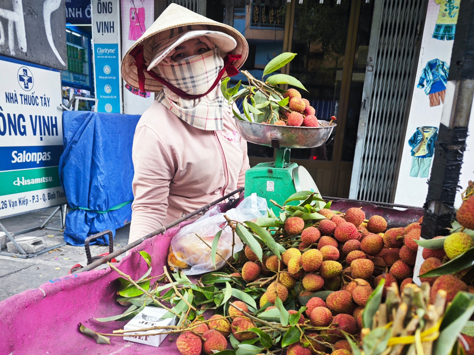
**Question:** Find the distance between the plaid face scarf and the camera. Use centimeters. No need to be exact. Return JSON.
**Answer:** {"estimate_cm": 136}

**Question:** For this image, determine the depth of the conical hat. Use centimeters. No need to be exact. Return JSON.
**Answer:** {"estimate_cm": 135}

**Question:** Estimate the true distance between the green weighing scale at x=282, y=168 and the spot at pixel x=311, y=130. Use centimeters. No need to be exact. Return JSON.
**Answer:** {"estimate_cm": 17}

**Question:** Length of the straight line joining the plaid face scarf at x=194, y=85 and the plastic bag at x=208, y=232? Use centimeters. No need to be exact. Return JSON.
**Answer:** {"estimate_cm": 52}

